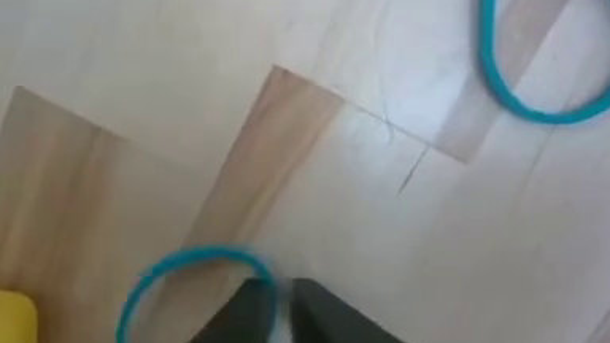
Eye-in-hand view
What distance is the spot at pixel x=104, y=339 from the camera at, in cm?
8.5 centimeters
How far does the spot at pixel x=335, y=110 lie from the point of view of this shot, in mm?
86 millimeters
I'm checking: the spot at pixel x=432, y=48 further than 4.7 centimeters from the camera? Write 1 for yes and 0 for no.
1
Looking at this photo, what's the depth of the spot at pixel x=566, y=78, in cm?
9.1 centimeters
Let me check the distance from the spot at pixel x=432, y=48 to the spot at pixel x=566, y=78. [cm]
2.3 centimeters
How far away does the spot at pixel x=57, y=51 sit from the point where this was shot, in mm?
78 millimeters
